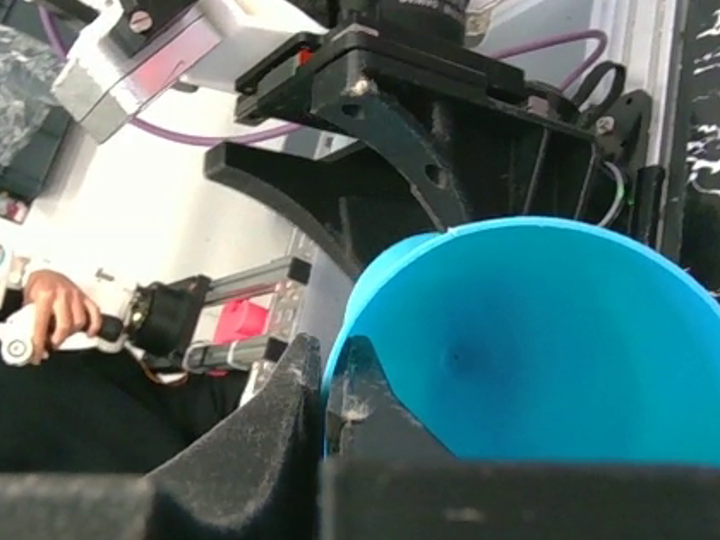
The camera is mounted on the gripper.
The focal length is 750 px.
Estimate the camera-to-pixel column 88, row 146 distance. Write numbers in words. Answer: Two hundred fourteen centimetres.
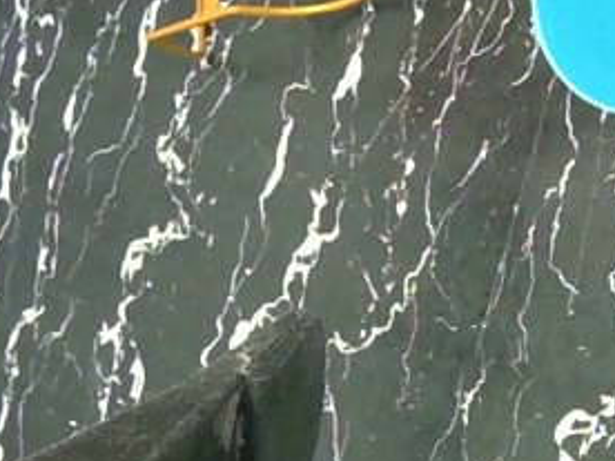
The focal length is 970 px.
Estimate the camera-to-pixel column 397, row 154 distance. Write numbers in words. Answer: Fifty-two centimetres.
